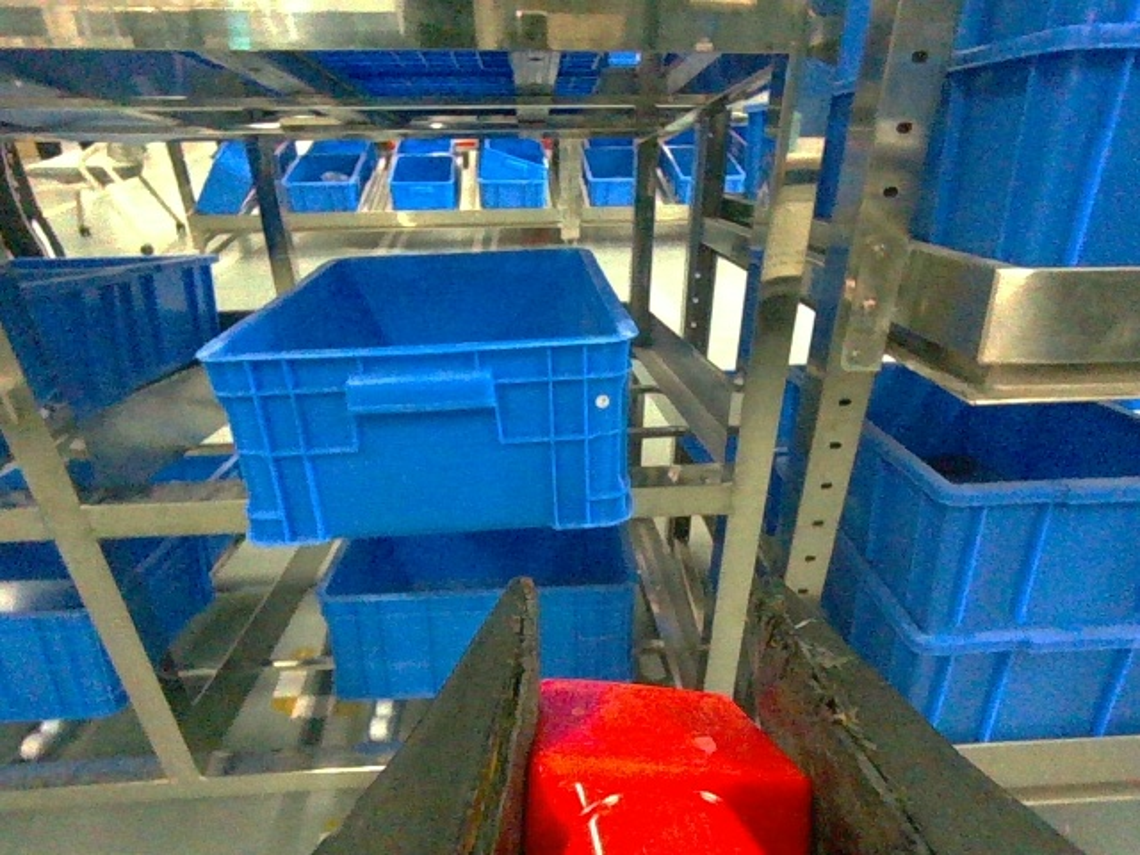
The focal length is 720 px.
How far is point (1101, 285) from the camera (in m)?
0.506
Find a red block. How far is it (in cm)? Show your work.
Pixel: (643, 747)
Edges: (529, 767), (795, 767)
Apparent size = 795 - 529 = 266 px
True size ≈ 3.0 cm
Depth = focal length * true size / apparent size = 720 * 3.0 / 266 = 8.1 cm
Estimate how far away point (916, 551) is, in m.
0.740
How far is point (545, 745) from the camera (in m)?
0.082
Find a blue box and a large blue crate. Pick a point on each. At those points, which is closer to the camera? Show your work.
Blue box: pixel (405, 601), depth ≈ 91.7 cm
Large blue crate: pixel (449, 399), depth ≈ 51.5 cm
Comparison: 51.5 < 91.7
Answer: large blue crate
